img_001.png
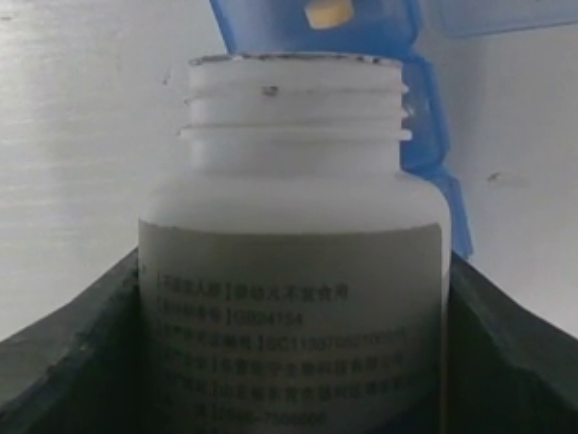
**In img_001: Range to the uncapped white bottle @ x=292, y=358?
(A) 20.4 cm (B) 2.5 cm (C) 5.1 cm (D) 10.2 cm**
(D)

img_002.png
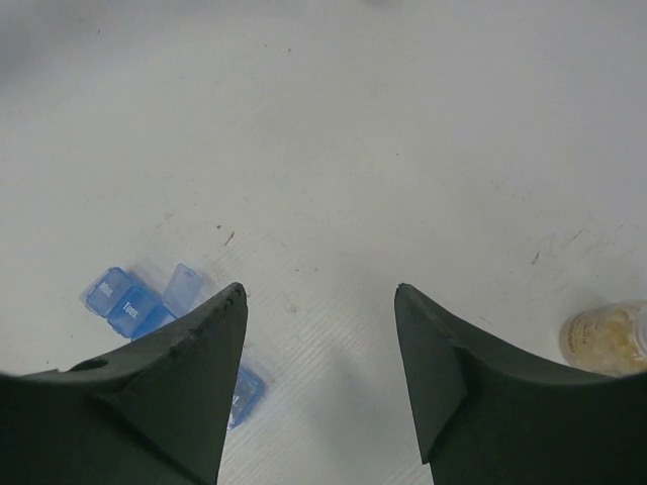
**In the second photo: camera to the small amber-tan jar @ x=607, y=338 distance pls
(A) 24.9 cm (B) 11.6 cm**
(A)

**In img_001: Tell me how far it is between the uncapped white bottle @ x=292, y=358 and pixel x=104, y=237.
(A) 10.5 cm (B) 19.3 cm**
(A)

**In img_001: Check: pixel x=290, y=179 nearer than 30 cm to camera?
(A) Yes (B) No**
(A)

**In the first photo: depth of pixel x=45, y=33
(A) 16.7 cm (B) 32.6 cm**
(A)

